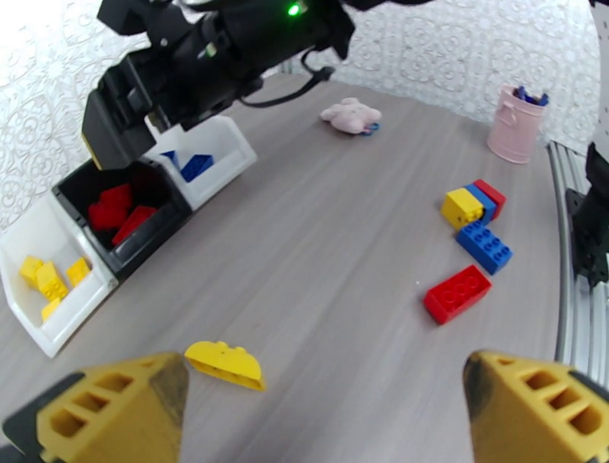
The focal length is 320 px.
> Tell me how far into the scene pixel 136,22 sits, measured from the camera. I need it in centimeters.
16.8
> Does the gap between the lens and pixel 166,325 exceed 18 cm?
yes
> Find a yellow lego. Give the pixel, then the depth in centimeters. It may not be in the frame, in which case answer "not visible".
224,365, 21.2 cm
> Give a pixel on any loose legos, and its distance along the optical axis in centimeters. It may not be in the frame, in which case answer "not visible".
472,244, 32.1 cm
